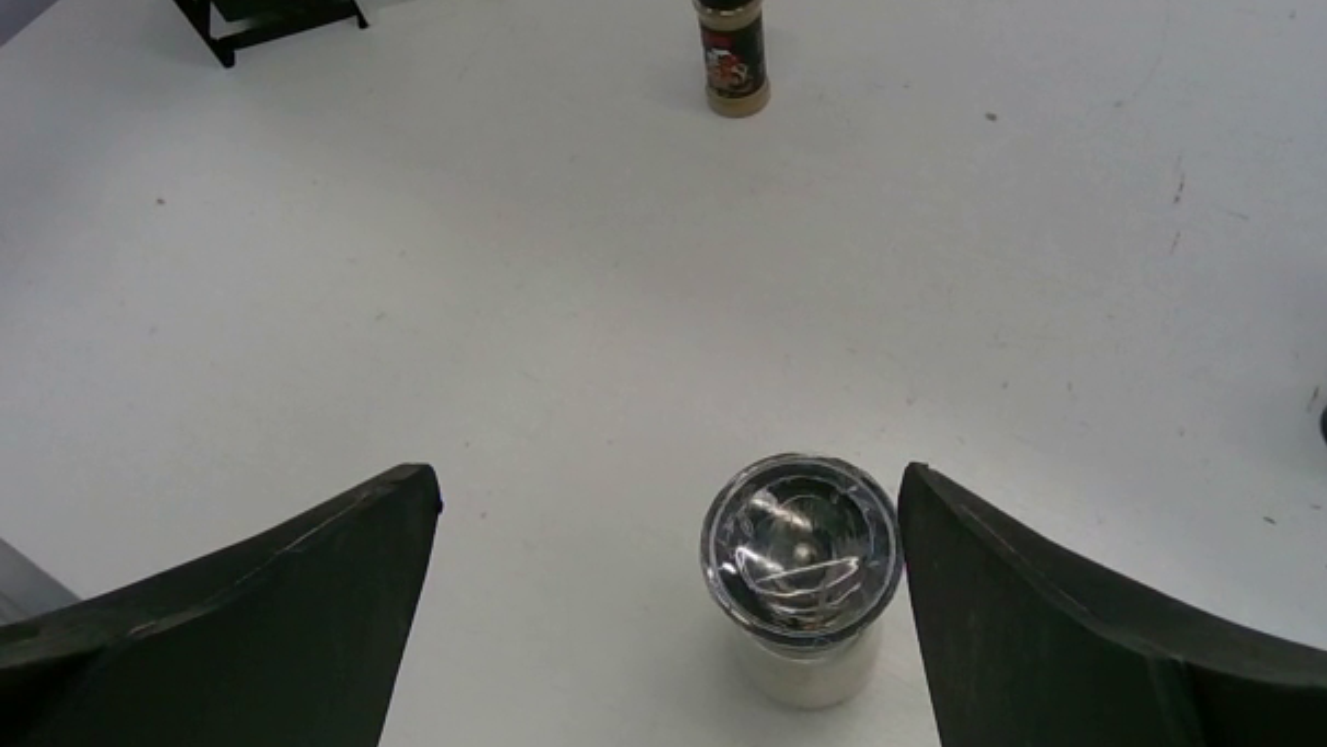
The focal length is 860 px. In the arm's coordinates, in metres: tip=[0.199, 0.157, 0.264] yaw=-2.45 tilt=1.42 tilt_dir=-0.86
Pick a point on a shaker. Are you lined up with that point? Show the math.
Shaker: at (800, 581)
Spot straight below the gripper: (761, 725)
Gap right in the picture ~ 0.021 m
Gap up in the picture ~ 0.022 m
Picture right, in the arm's axes = (cos(yaw), sin(yaw)) = (cos(-2.45), sin(-2.45)) = (-0.770, -0.638)
Picture up, in the arm's axes = (-sin(yaw), cos(yaw)) = (0.638, -0.770)
Move = gap right * picture right + gap up * picture up = 0.021 * (-0.770, -0.638) + 0.022 * (0.638, -0.770) = (-0.002, -0.030) m
Goal = tip + move = (0.199, 0.157) + (-0.002, -0.030) = (0.197, 0.127) m
Distance to move = sqrt((-0.002)**2 + (-0.030)**2) = 0.030 m
Lined up (within 0.02 m)? 0.030 >= 0.02, so no
